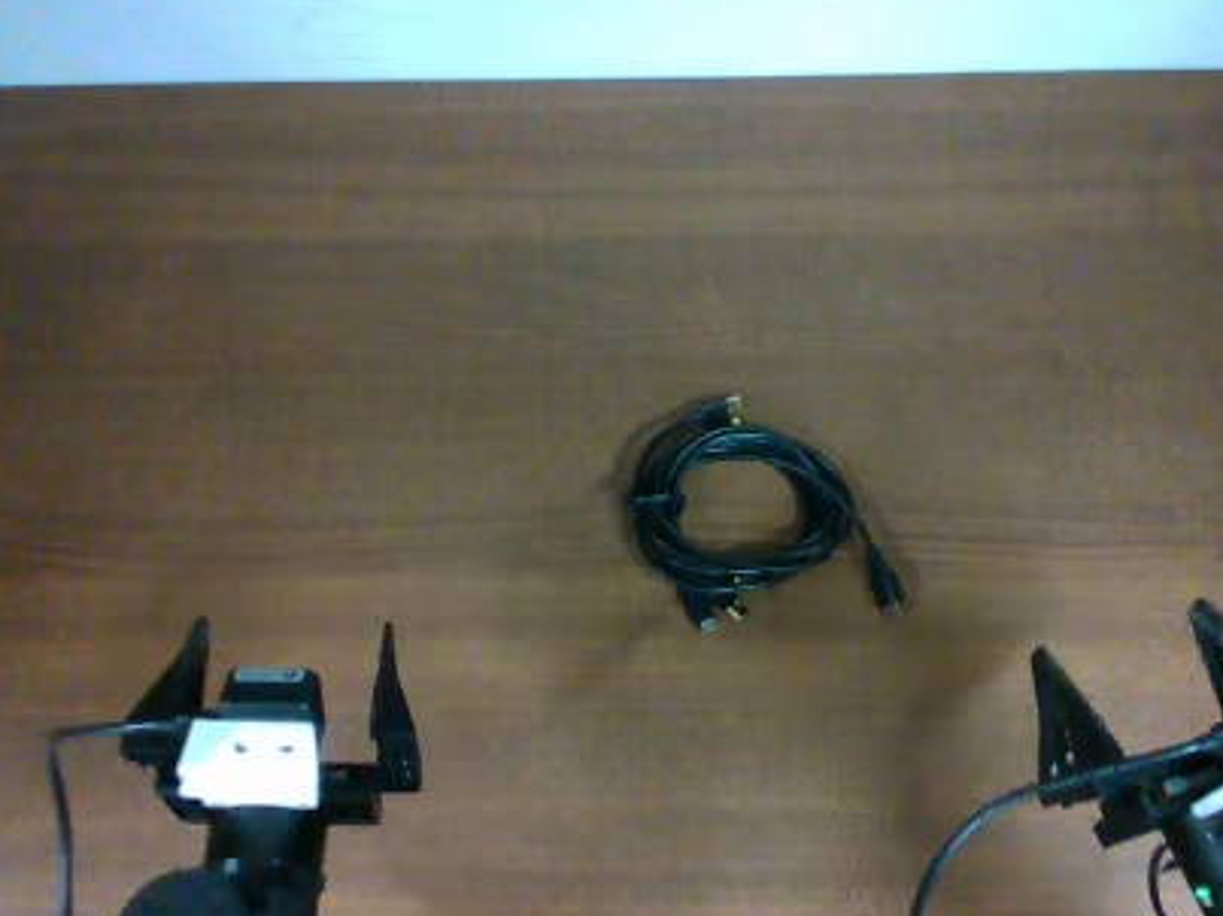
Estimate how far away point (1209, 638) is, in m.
0.738
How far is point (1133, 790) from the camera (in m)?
0.663
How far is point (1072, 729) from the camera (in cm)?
67.6
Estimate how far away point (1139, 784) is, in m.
0.657
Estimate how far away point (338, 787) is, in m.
0.671
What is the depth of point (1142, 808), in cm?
65.5
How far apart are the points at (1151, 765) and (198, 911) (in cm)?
43.4
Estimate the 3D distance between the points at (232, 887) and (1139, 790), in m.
0.414
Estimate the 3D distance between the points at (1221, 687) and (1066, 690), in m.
0.110
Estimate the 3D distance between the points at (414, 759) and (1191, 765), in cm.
38.0
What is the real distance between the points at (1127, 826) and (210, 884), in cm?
42.4
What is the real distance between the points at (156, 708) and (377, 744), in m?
0.110
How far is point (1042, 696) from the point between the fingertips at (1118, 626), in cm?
5.8
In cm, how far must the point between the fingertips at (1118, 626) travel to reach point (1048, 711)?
6.2
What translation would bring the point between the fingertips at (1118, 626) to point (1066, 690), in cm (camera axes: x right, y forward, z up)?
-3.8, -4.0, -2.8
